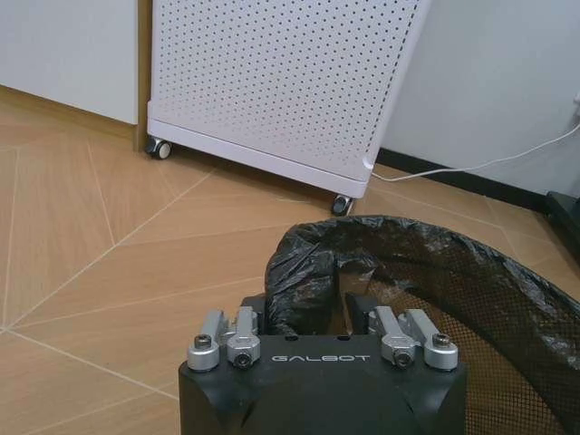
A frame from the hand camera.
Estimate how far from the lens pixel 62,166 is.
776 millimetres.
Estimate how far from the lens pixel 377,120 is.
739 millimetres.
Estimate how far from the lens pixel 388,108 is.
730 millimetres.
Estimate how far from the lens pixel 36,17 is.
800 millimetres.
